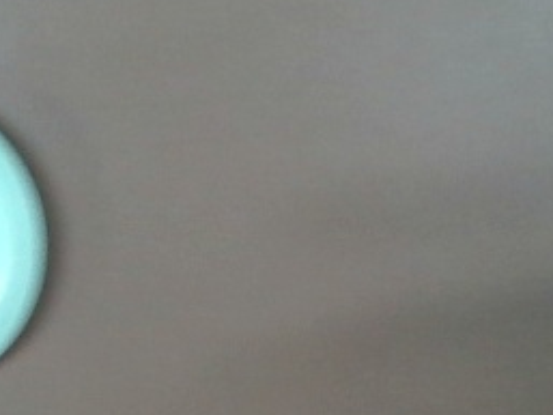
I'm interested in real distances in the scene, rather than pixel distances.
(1) I'm wondering how far the spot at (521, 272) is from the spot at (229, 104).
Solution: 228mm
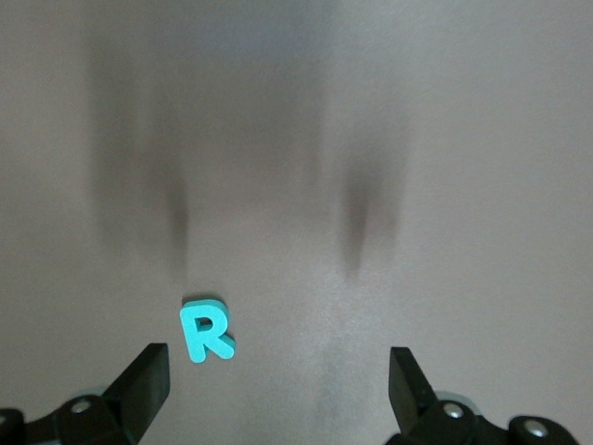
(2) I'm wondering how far the spot at (263, 5) is from the spot at (230, 387).
Solution: 207mm
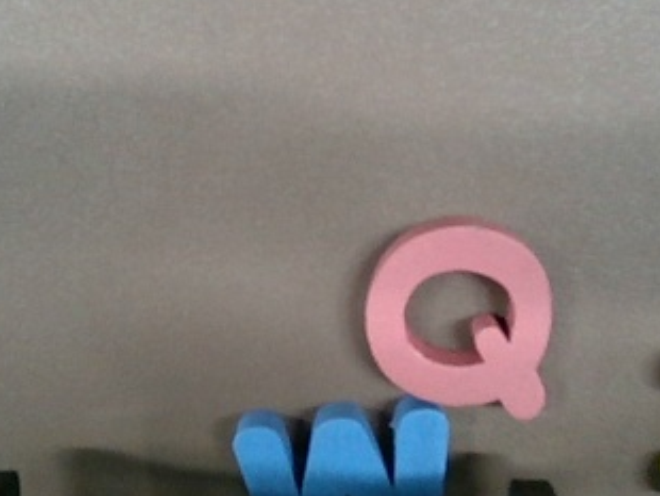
(3) I'm wondering how far the spot at (173, 145) is from the spot at (124, 488).
Solution: 67mm
